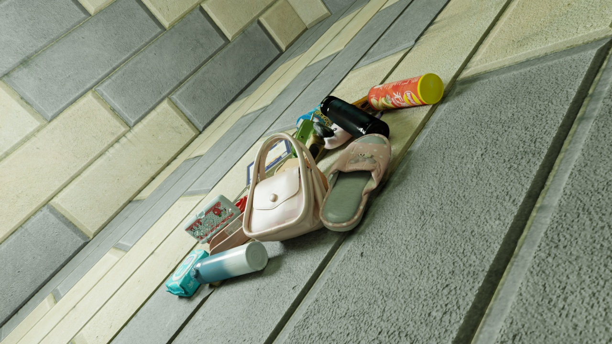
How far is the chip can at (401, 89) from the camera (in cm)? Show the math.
Opposite edges: (368, 103), (443, 85)
True size across the view ≈ 19.2 cm
Size in the image = √((443 − 368)² + (103 − 85)²) = 77 px
Focal length ≈ 440 px
Depth = focal length × true size / size in the image = 440 × 19.2 / 77 = 109.7 cm
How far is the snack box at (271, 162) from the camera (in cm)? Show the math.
Opposite edges: (246, 178), (290, 143)
True size across the view ≈ 17.8 cm
Size in the image = √((290 − 246)² + (178 − 143)²) = 56 px
Depth = focal length × true size / size in the image = 440 × 17.8 / 56 = 139.9 cm
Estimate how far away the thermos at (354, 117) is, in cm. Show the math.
Opposite edges: (321, 102), (388, 137)
True size across the view ≈ 19.2 cm
Size in the image = √((388 − 321)² + (137 − 102)²) = 76 px
Depth = focal length × true size / size in the image = 440 × 19.2 / 76 = 111.2 cm
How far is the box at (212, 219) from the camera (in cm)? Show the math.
Opposite edges: (192, 236), (232, 202)
True size across the view ≈ 14.7 cm
Size in the image = √((232 − 192)² + (236 − 202)²) = 52 px
Depth = focal length × true size / size in the image = 440 × 14.7 / 52 = 124.4 cm
